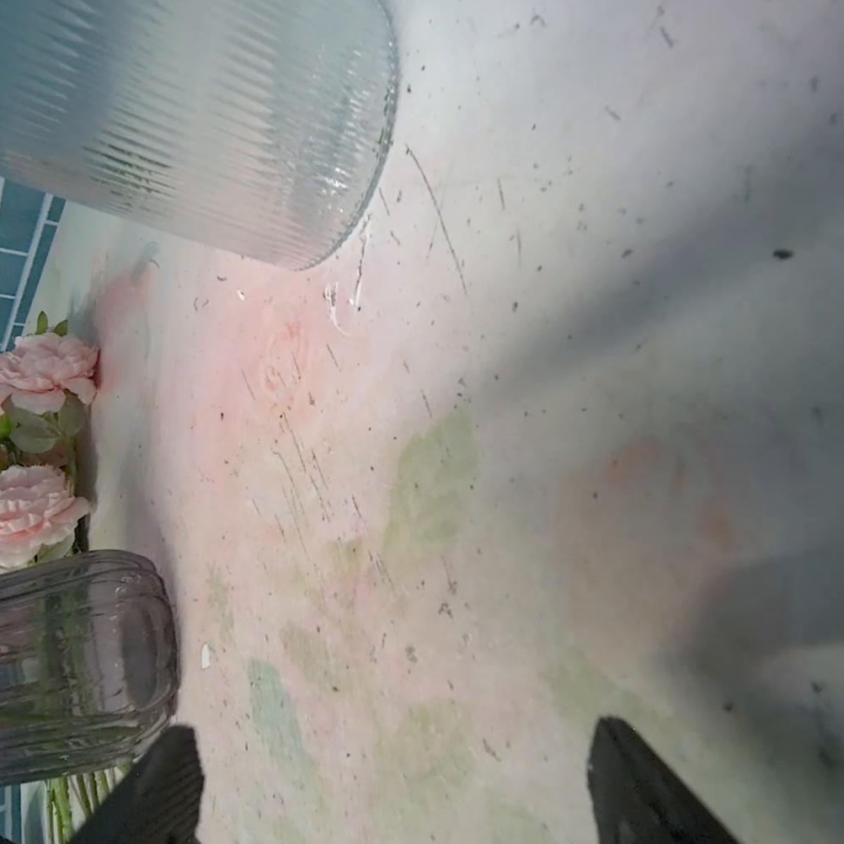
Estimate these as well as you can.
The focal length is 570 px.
Operator: If I push the pink rose near [27, 513] from its left side, will it move toward the centre or away from the centre of the photo?
(A) away from the centre
(B) toward the centre
Robot: B
Operator: If a printer prints this photo starting from its top edge, which of the pink rose near [27, 513] or the vase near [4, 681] gets printed first?
(A) the vase
(B) the pink rose
Robot: B
Operator: Suppose a robot must pull the pink rose near [27, 513], not push it, so it lines up with the image centre. Which side of the pink rose near [27, 513] should the gripper hold, left or right?
(A) right
(B) left
Robot: A
Operator: Towing the pink rose near [27, 513] and the vase away from the lens together, is the vase the trailing one?
(A) yes
(B) no
Robot: A
Operator: Which direction, left or right, would a camera pan that heads toward the vase?
(A) left
(B) right
Robot: A
Operator: To move the vase farther from the middle of the picture, which way would it have to go, right or left?
(A) left
(B) right
Robot: A
